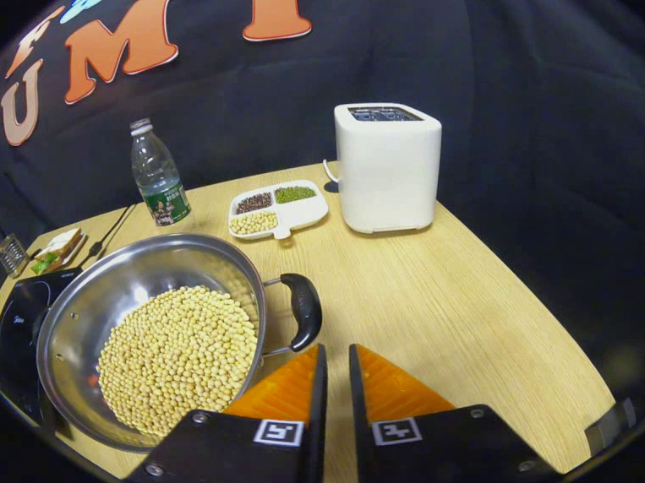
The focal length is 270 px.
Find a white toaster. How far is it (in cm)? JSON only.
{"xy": [386, 134], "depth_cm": 27.5}
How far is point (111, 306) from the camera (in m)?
0.224
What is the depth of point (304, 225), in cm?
37.8
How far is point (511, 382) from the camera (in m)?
0.157
